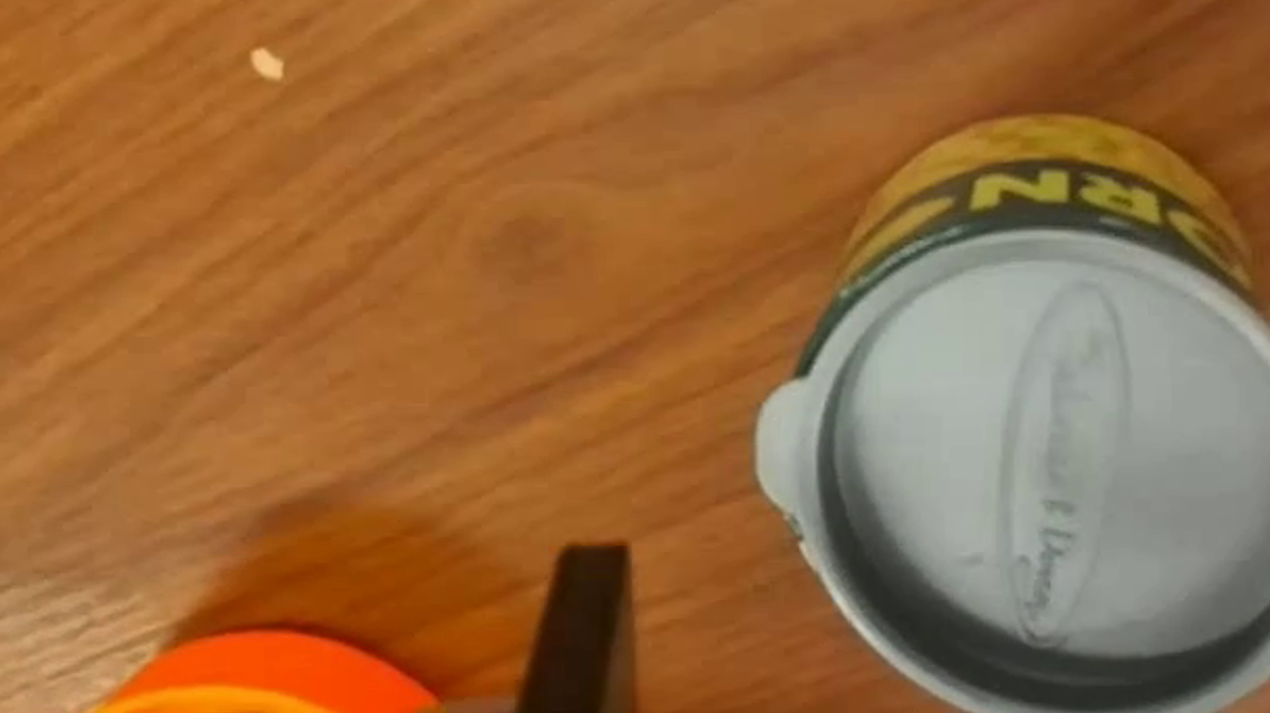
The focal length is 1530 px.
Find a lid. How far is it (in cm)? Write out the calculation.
Position in the image: (1047, 442)
Opposite edges: (898, 275), (1240, 689)
Apparent size = sqrt((1240 - 898)**2 + (689 - 275)**2) = 537 px
Physical size ~ 6.2 cm
Depth = focal length * physical size / apparent size = 1530 * 6.2 / 537 = 17.7 cm
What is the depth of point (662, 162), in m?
0.238
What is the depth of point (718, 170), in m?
0.237
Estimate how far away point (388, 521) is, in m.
0.274
